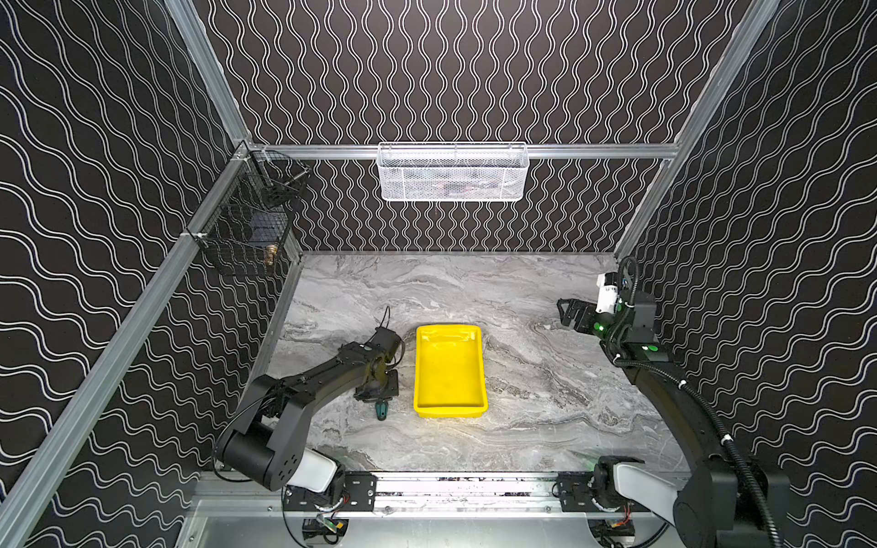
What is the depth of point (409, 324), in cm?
104.2
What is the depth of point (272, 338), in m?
1.051
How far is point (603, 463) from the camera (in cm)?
69.7
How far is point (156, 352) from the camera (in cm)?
65.7
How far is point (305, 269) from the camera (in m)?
1.194
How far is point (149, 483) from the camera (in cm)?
63.8
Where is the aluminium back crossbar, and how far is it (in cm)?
(257, 152), 93.1 cm
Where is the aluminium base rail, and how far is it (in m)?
(399, 495), 0.771 m
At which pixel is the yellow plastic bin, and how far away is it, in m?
(451, 376), 0.927 m
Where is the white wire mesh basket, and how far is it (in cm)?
(426, 172), 61.4 cm
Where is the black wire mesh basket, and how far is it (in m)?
(251, 223), 0.925 m
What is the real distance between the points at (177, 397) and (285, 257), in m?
0.626
